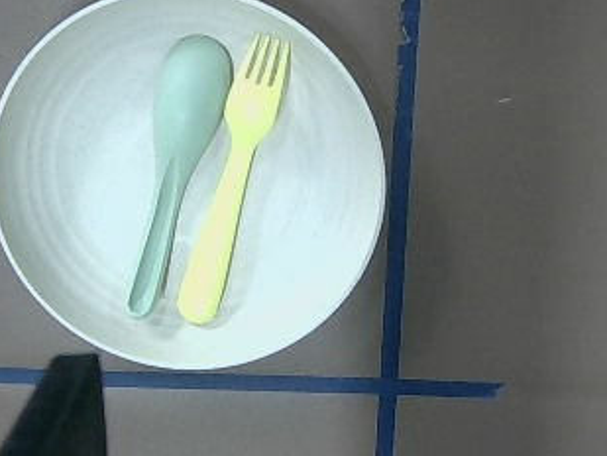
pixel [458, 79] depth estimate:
46.0cm
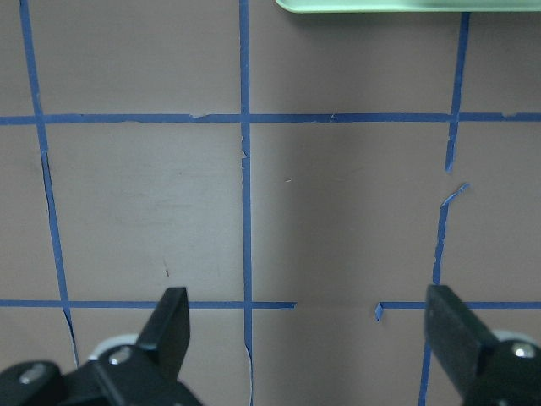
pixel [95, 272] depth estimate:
49.7cm
